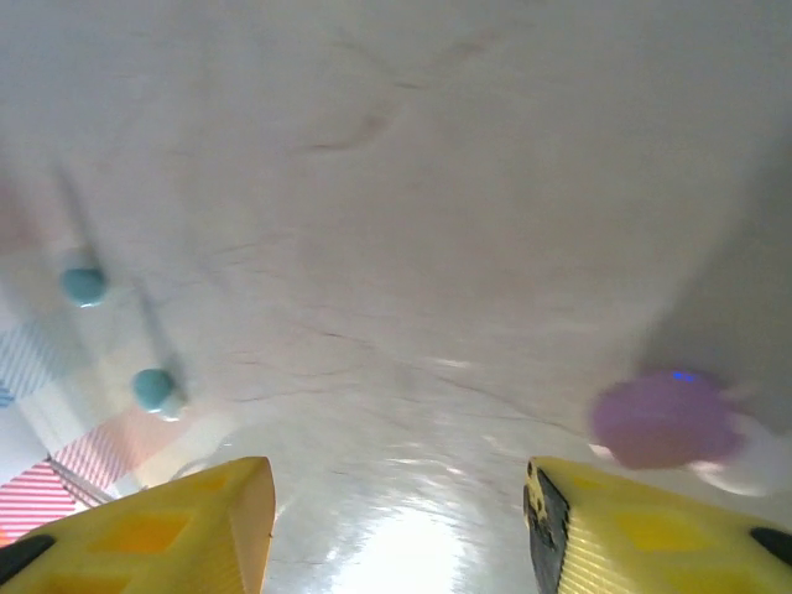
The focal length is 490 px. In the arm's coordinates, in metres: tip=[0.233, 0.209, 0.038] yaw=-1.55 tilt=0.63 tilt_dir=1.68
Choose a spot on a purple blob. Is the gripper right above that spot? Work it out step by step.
Purple blob: pixel (662, 417)
Where the gripper would land: (472, 397)
Gap right in the picture: about 0.037 m
Gap up in the picture: about 0.014 m (as if seen from straight overhead; perspective puts the point's pixel below the landing spot)
Picture right, in the arm's axes = (cos(yaw), sin(yaw)) = (cos(-1.55), sin(-1.55)) = (0.021, -1.000)
Picture up, in the arm's axes = (-sin(yaw), cos(yaw)) = (1.000, 0.021)
Move = gap right * picture right + gap up * picture up = 0.037 * (0.021, -1.000) + 0.014 * (1.000, 0.021) = (0.015, -0.037) m
Goal = tip + move = (0.233, 0.209) + (0.015, -0.037) = (0.248, 0.172) m
Length of the move = sqrt(0.015^2 + (-0.037)^2) = 0.040 m
Lined up (within 0.02 m)? 0.040 >= 0.02, so no
